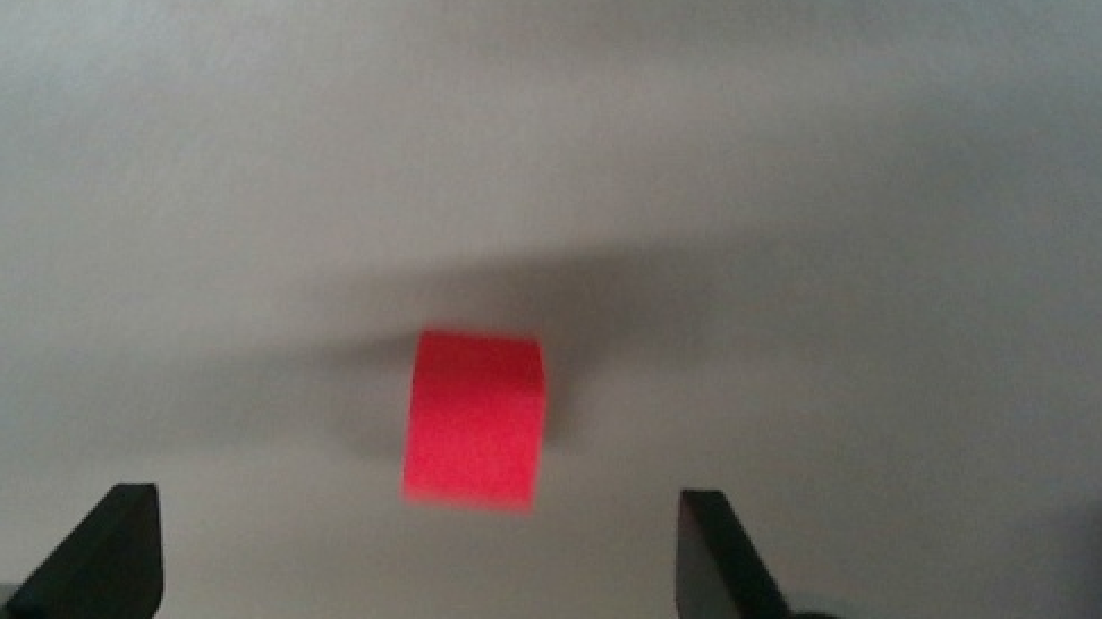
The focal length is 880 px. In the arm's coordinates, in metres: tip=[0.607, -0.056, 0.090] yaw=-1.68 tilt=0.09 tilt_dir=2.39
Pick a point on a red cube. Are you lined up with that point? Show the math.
Red cube: at (477, 404)
Spot straight below the gripper: (444, 435)
Error right in the image ≈ 0.007 m
Error up in the image ≈ 0.008 m
Image right, in the arm's axes = (cos(yaw), sin(yaw)) = (cos(-1.68), sin(-1.68)) = (-0.109, -0.994)
Image up, in the arm's axes = (-sin(yaw), cos(yaw)) = (0.994, -0.109)
Move = error right × image right + error up × image up = 0.007 × (-0.109, -0.994) + 0.008 × (0.994, -0.109) = (0.007, -0.008) m
Goal = tip + move = (0.607, -0.056) + (0.007, -0.008) = (0.614, -0.064) m
Distance to move = √(0.007² + (-0.008)²) = 0.011 m
Lined up (within 0.02 m)? 0.011 < 0.02, so yes
